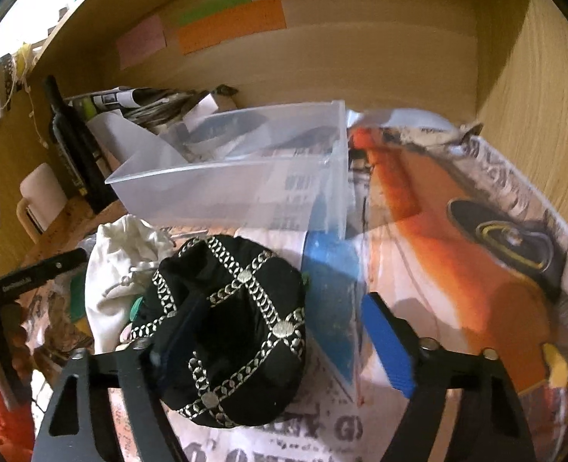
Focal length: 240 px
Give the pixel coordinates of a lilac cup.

no lilac cup visible

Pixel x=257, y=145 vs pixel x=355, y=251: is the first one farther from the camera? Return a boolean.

true

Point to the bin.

x=229, y=185

